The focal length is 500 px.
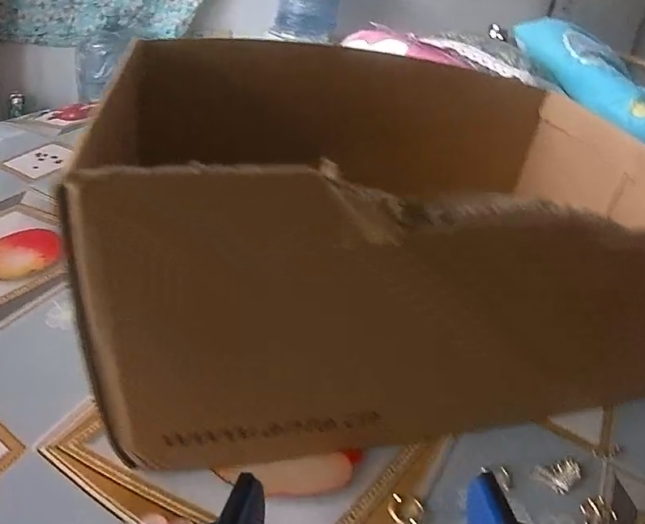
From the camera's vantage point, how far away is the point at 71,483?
0.150 meters

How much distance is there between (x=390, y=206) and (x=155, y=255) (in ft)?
0.180

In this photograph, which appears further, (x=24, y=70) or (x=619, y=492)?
(x=24, y=70)

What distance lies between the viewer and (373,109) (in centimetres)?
31.8

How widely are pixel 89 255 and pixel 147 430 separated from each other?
6.7cm

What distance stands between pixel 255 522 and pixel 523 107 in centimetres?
33.5

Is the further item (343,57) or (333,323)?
(343,57)

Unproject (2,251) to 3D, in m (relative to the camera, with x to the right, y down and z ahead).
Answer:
(-0.195, -0.017, 0.261)

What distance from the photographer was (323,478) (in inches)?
6.66

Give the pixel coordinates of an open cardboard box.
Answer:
(376,307)

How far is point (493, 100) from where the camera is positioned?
1.078ft

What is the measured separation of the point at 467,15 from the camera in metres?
2.220

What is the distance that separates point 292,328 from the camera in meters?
0.134

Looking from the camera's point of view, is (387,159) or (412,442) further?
(387,159)

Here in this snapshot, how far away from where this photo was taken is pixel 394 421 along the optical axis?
17.4 centimetres

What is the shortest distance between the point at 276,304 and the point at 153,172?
0.048 metres

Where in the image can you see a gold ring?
[407, 510]

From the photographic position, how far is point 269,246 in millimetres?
116

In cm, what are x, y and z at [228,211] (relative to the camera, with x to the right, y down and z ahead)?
(-2.1, -1.1, 10.8)
